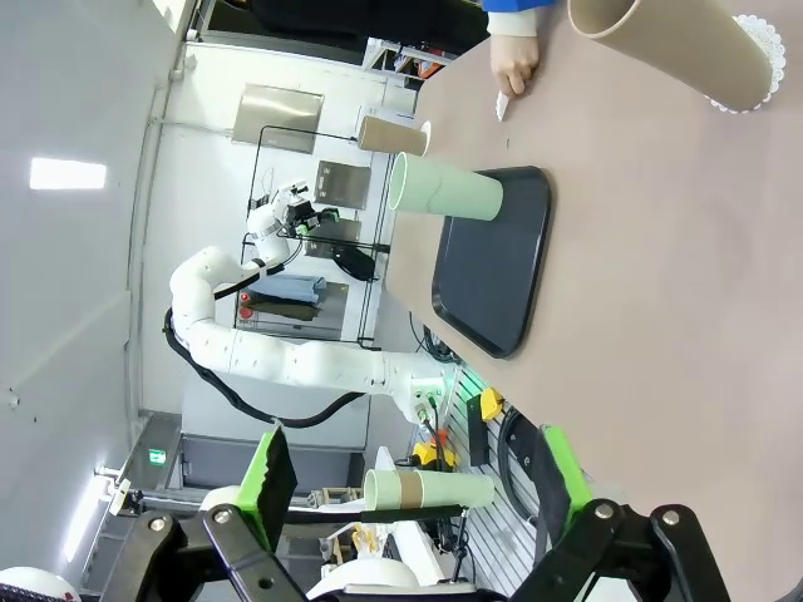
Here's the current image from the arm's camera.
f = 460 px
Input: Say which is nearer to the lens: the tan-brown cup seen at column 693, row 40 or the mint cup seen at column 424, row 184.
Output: the tan-brown cup
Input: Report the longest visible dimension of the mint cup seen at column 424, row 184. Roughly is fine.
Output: 17 cm
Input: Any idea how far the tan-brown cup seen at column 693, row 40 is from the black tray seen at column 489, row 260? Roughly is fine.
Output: 49 cm
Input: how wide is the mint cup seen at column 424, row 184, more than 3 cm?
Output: yes
